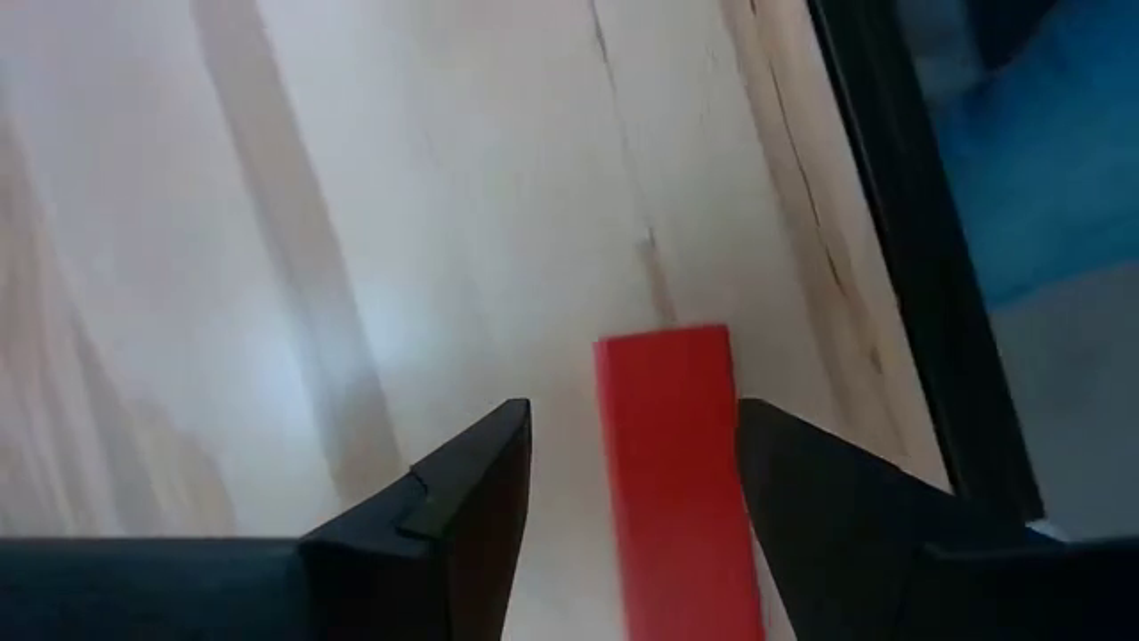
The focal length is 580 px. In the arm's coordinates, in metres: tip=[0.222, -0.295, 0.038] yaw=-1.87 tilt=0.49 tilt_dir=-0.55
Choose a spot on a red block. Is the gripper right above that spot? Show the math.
Red block: pixel (673, 481)
Spot straight below the gripper: (613, 423)
Offset right in the picture ≈ 0.012 m
Offset up in the picture ≈ -0.013 m
Picture right, in the arm's axes = (cos(yaw), sin(yaw)) = (cos(-1.87), sin(-1.87)) = (-0.295, -0.956)
Picture up, in the arm's axes = (-sin(yaw), cos(yaw)) = (0.956, -0.295)
Move = offset right × picture right + offset up × picture up = 0.012 × (-0.295, -0.956) + (-0.013) × (0.956, -0.295) = (-0.016, -0.008) m
Goal = tip + move = (0.222, -0.295) + (-0.016, -0.008) = (0.206, -0.303) m
Distance to move = √((-0.016)² + (-0.008)²) = 0.018 m
Lined up (within 0.02 m)? 0.018 < 0.02, so yes
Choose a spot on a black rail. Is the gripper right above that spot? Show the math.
Black rail: pixel (908, 267)
Spot straight below the gripper: (613, 423)
Offset right in the picture ≈ 0.076 m
Offset up in the picture ≈ 0.037 m
Picture right, in the arm's axes = (cos(yaw), sin(yaw)) = (cos(-1.87), sin(-1.87)) = (-0.295, -0.956)
Picture up, in the arm's axes = (-sin(yaw), cos(yaw)) = (0.956, -0.295)
Move = offset right × picture right + offset up × picture up = 0.076 × (-0.295, -0.956) + 0.037 × (0.956, -0.295) = (0.013, -0.084) m
Goal = tip + move = (0.222, -0.295) + (0.013, -0.084) = (0.235, -0.379) m
Distance to move = √(0.013² + (-0.084)²) = 0.085 m
Lined up (within 0.02 m)? 0.085 ≥ 0.02, so no
